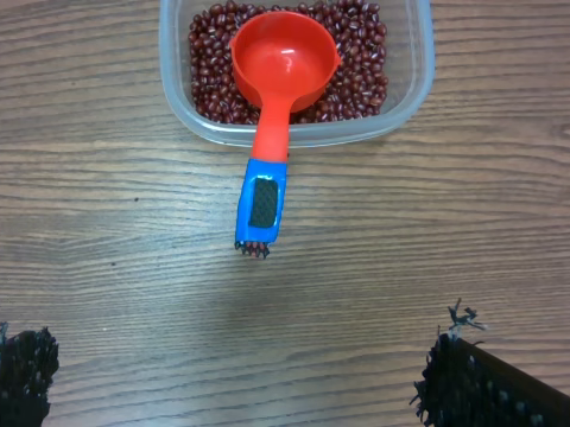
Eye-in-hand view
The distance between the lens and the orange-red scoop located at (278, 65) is 10.2 inches.
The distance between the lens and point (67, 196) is 10.8 inches.
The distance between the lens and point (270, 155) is 8.3 inches.
